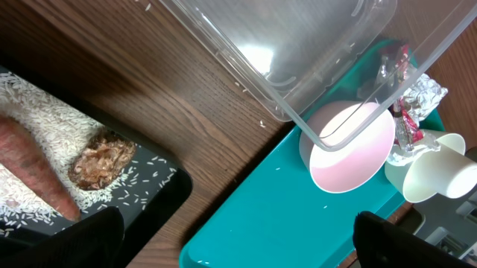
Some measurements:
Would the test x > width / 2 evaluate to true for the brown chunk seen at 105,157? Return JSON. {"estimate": "no"}
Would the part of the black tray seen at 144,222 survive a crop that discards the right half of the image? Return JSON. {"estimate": "yes"}
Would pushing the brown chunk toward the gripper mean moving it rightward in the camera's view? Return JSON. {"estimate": "yes"}
